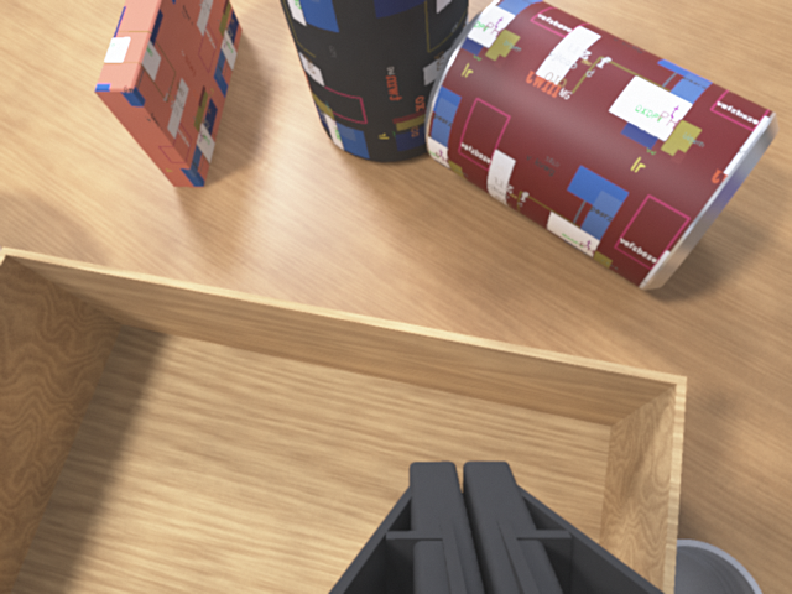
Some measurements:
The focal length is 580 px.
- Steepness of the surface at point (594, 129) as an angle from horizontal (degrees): 30 deg
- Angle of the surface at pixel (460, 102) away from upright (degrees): 38 deg
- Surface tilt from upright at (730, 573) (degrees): 5 deg
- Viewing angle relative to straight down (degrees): 22 deg
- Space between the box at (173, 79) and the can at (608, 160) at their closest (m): 0.110 metres
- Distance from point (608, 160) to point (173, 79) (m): 0.183 metres
